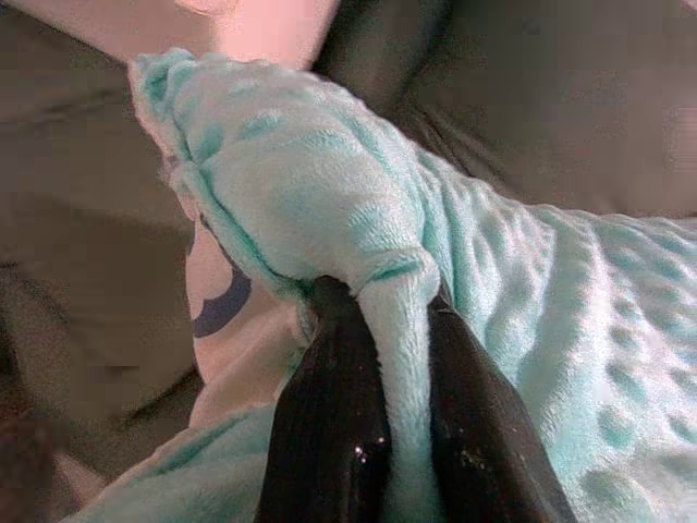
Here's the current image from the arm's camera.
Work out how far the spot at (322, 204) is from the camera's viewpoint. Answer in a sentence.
The image puts the spot at (322, 204) at a depth of 93 millimetres.
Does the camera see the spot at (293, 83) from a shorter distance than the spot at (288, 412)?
no
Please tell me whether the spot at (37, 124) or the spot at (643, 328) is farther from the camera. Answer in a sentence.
Between the spot at (37, 124) and the spot at (643, 328), the one lying at greater depth is the spot at (37, 124).
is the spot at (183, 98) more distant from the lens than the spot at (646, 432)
yes
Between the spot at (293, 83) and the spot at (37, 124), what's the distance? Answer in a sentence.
The Euclidean distance from the spot at (293, 83) to the spot at (37, 124) measures 358 millimetres.
